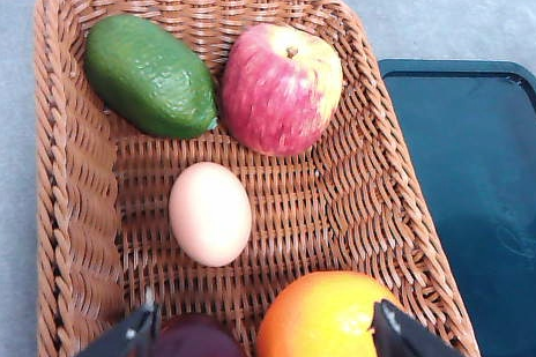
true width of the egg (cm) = 4.4
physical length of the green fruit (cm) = 8.5
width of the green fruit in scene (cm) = 5.5
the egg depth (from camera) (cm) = 27.3
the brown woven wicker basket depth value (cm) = 32.7
